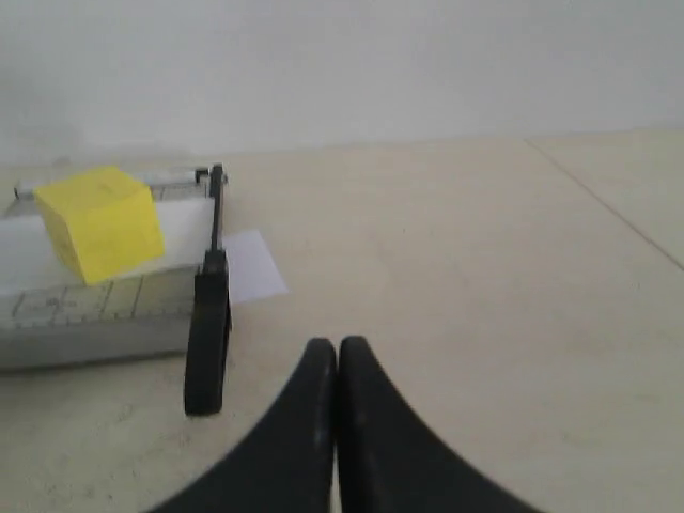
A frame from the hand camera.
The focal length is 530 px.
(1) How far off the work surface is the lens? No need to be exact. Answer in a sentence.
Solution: The camera is 27 centimeters above the work surface.
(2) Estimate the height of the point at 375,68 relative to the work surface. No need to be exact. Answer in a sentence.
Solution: Measured up from the work surface, the point at 375,68 is at 10 centimeters.
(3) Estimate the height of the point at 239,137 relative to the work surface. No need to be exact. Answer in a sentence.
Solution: The point at 239,137 is 2 centimeters above the work surface.
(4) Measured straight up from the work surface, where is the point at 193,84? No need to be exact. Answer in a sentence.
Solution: Relative to the work surface, the height of the point at 193,84 is 9 centimeters.
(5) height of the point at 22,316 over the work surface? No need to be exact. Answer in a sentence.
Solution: Relative to the work surface, the height of the point at 22,316 is 4 centimeters.
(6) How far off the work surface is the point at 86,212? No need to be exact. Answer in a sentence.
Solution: The point at 86,212 is 9 centimeters above the work surface.
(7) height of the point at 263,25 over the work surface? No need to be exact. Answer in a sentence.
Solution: The point at 263,25 is 16 centimeters above the work surface.
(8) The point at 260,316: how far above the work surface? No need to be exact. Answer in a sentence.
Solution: Measured up from the work surface, the point at 260,316 is at 0 centimeters.
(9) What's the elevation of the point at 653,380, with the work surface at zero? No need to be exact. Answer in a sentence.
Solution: Relative to the work surface, the height of the point at 653,380 is 0 centimeters.
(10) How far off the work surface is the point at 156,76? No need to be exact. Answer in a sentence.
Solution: The point at 156,76 is 10 centimeters above the work surface.
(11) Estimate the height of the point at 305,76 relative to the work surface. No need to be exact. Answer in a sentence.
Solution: Measured up from the work surface, the point at 305,76 is at 10 centimeters.
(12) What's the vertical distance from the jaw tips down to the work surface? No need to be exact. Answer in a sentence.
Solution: The fingertips are 18 centimeters off the work surface.
